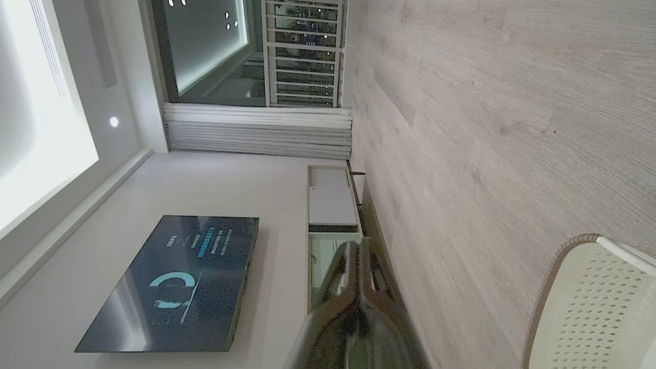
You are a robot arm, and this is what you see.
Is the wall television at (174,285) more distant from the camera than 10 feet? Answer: No.
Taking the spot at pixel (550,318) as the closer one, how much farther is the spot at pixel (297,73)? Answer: 12.9 feet.
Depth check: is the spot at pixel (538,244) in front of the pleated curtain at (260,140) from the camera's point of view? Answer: Yes.
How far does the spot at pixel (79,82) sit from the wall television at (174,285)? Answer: 8.3 feet.
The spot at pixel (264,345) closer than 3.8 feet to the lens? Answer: No.
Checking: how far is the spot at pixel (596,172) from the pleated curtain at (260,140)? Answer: 12.9 feet.
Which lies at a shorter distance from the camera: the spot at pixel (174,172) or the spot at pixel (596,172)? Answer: The spot at pixel (596,172).
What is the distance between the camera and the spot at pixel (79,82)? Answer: 11.4 feet.
